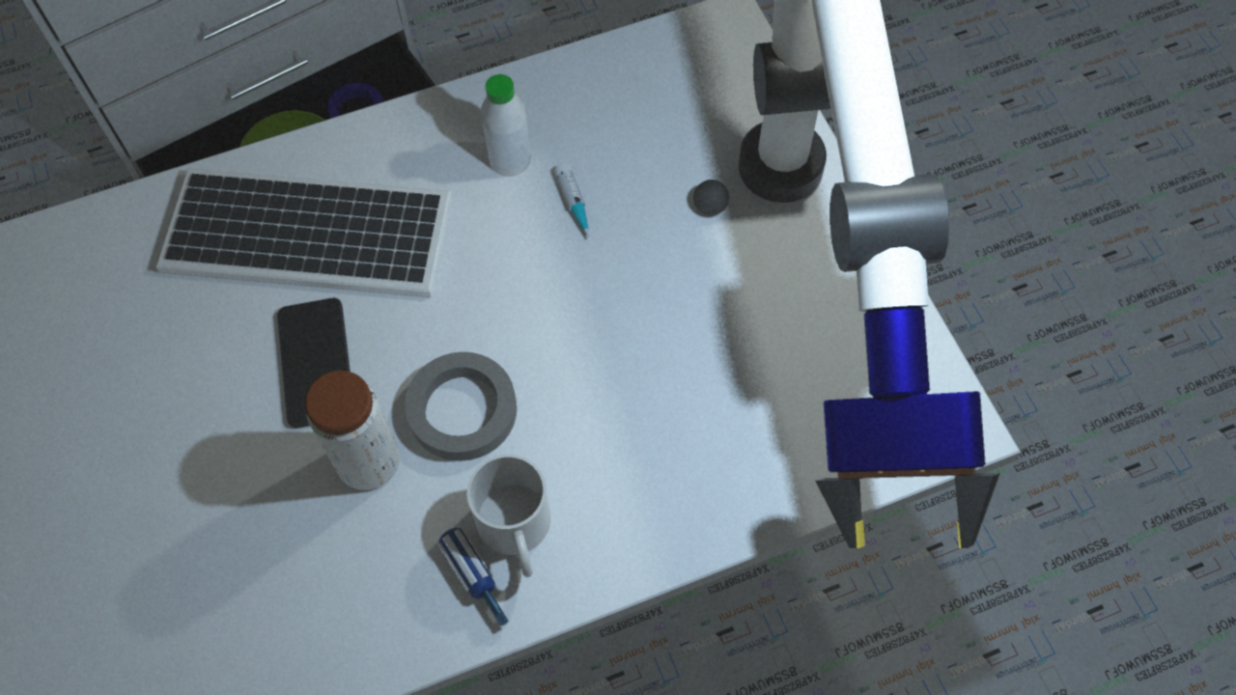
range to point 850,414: 3.3 feet.
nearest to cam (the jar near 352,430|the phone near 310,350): The jar.
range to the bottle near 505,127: 4.4 feet.
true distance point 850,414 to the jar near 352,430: 1.4 feet.
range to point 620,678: 6.8 feet.
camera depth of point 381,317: 4.4 feet.
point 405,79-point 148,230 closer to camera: Point 148,230.
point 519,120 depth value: 4.4 feet.
